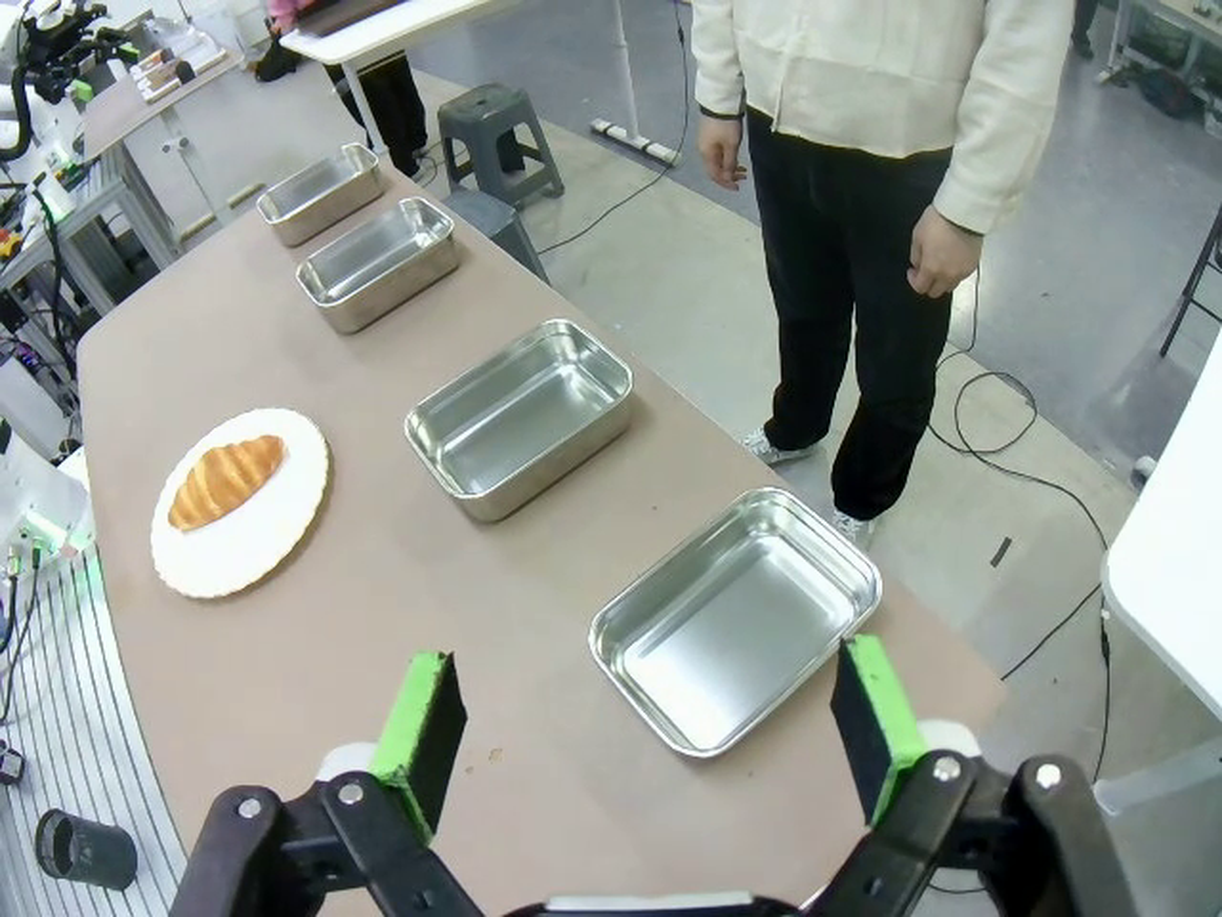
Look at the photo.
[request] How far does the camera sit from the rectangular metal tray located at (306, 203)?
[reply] ~93.8 cm.
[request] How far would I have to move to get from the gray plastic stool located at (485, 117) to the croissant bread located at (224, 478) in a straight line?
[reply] ~184.0 cm.
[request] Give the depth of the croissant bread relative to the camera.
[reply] ~61.4 cm.
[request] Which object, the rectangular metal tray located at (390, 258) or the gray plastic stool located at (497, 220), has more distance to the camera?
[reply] The gray plastic stool.
